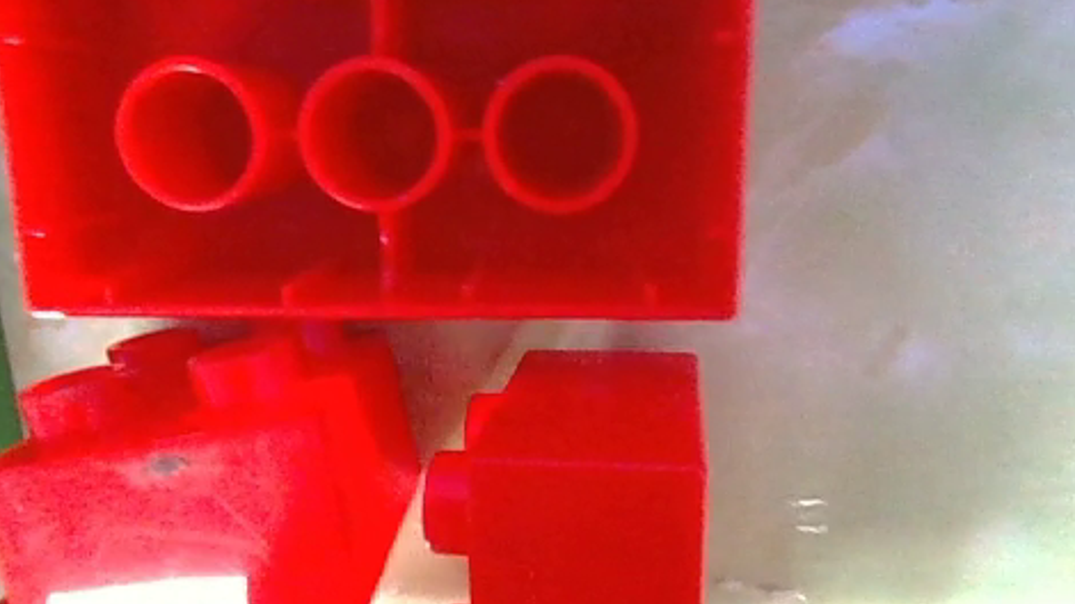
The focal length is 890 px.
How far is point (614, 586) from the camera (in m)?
0.076
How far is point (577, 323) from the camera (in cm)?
10.2
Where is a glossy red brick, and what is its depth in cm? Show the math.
Pixel: (277, 124)
Edge pixels: (5, 126), (744, 126)
Size in pixels = 744 - 5 = 739 px
Real size ≈ 6.3 cm
Depth = focal length · real size / size in pixels = 890 · 6.3 / 739 = 7.6 cm
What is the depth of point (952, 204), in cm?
9.8
